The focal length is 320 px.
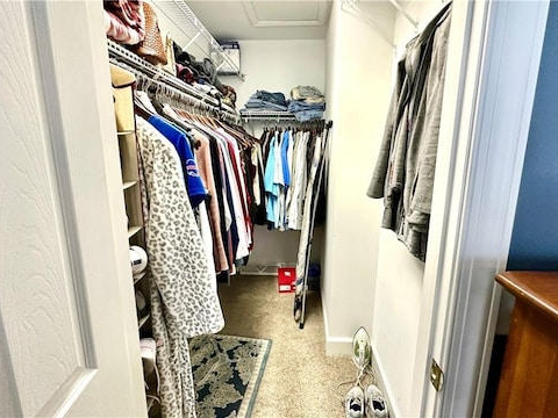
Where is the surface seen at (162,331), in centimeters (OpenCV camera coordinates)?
(-42, 44, 114)

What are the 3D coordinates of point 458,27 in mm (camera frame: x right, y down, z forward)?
(301, -304, 520)

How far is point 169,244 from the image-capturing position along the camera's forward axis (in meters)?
1.06

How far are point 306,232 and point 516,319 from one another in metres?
1.71

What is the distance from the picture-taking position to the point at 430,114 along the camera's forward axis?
0.82 metres

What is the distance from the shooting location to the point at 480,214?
0.52 m

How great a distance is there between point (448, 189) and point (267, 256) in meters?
2.70

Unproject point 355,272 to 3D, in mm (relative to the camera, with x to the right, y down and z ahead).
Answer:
(453, 375, 1854)

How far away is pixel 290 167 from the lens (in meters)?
2.38

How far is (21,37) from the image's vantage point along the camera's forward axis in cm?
38

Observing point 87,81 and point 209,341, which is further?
point 209,341

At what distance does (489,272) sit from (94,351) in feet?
2.24

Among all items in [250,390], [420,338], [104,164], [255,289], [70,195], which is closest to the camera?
[70,195]

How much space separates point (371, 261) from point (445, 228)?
1.31 meters

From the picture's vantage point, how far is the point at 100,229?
539 mm

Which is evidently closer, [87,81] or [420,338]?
[87,81]

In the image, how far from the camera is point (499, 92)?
0.48 meters

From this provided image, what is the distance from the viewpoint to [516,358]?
1.70 ft

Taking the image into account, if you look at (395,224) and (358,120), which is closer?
(395,224)

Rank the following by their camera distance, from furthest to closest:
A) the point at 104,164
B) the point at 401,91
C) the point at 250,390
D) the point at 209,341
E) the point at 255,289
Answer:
1. the point at 255,289
2. the point at 209,341
3. the point at 250,390
4. the point at 401,91
5. the point at 104,164

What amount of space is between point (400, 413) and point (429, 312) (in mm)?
967

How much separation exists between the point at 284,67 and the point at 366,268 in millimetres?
1915

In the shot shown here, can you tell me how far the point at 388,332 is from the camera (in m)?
1.51
